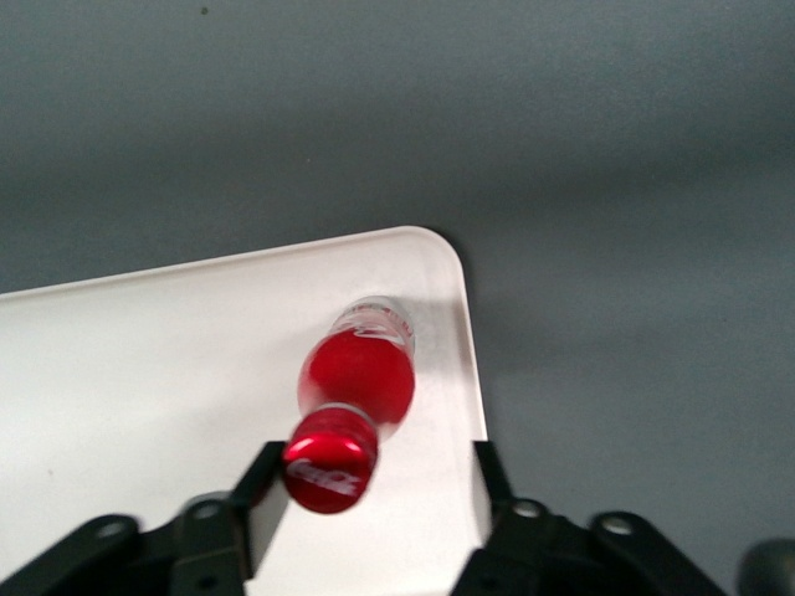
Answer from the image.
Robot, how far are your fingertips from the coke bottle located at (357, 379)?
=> 3.2 centimeters away.
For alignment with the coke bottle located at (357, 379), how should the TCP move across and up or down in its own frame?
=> Move the gripper 0.7 centimeters to the left and 2.1 centimeters up.
